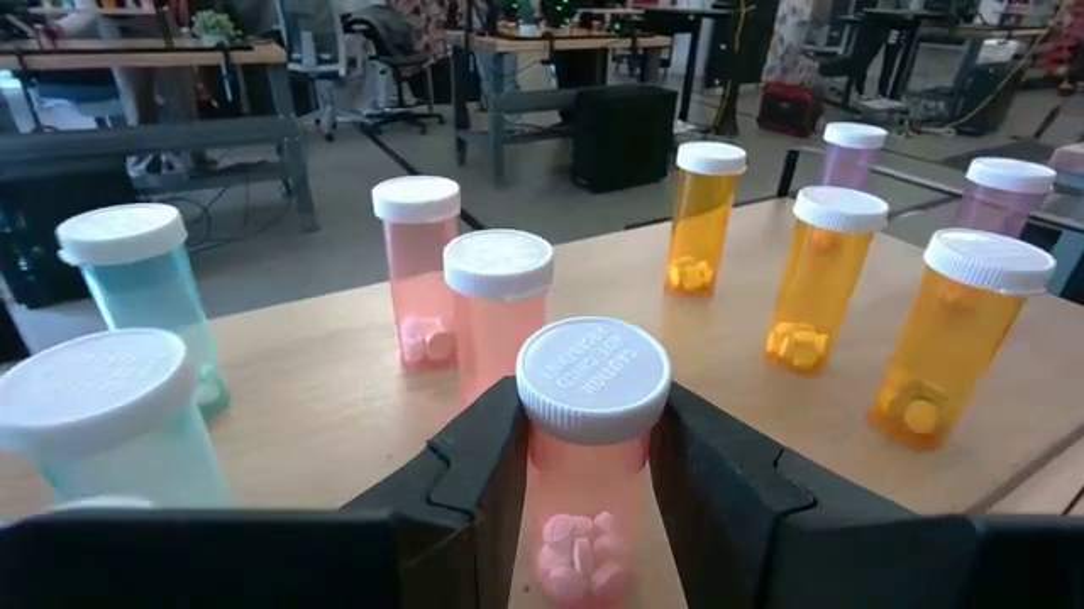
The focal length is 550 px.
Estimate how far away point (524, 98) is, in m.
2.902
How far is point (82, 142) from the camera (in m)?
1.900
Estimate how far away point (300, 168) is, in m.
2.435
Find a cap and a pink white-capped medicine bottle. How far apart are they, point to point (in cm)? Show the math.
Cap: pixel (498, 259), depth: about 13.1 cm
Pink white-capped medicine bottle: pixel (593, 364), depth: about 9.6 cm
Gap in the image plane: about 2.9 cm
Depth gap = 13.1 - 9.6 = 3.5 cm
Total distance = sqrt(gap in the image plane^2 + depth gap^2) = sqrt(2.9^2 + 3.5^2) = 4.5 cm
